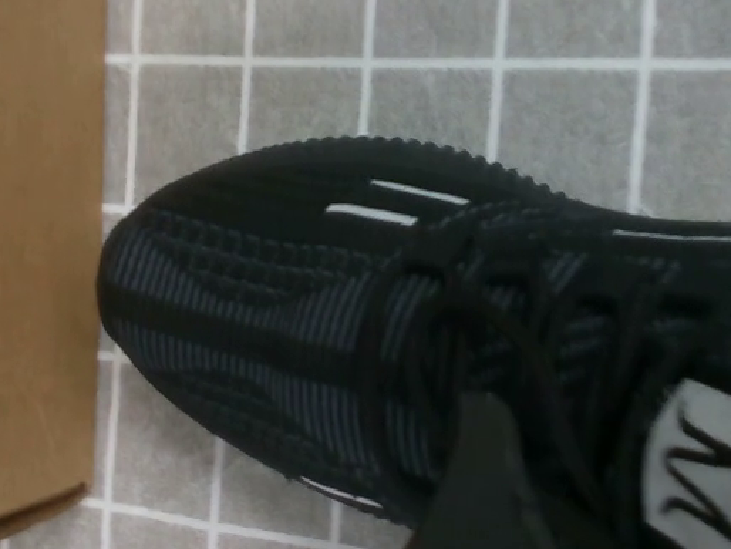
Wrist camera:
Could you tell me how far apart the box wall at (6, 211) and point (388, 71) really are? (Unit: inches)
roughly 4.5 inches
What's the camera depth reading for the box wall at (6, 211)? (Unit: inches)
roughly 9.4 inches
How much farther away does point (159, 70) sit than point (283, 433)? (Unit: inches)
roughly 2.8 inches
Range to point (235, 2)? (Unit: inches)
roughly 10.4 inches
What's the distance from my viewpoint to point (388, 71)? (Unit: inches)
roughly 9.7 inches
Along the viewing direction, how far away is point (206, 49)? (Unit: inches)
roughly 10.5 inches
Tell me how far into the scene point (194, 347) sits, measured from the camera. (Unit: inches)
roughly 8.4 inches
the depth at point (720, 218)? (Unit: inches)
roughly 8.5 inches
